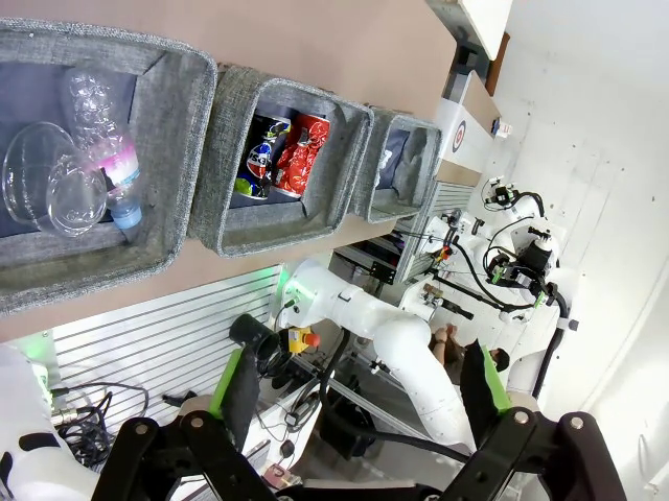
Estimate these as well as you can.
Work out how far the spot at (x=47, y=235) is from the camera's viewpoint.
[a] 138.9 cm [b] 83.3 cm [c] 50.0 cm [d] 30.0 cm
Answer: [d]
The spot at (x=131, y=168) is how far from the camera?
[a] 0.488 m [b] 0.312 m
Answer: [b]
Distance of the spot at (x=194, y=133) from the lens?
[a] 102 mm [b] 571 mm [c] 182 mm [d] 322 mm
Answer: [d]
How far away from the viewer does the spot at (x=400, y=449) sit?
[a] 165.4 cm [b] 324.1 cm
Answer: [b]
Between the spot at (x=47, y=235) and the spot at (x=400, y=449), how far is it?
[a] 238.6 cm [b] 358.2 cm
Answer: [b]
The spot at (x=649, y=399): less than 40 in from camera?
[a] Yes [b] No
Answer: [b]
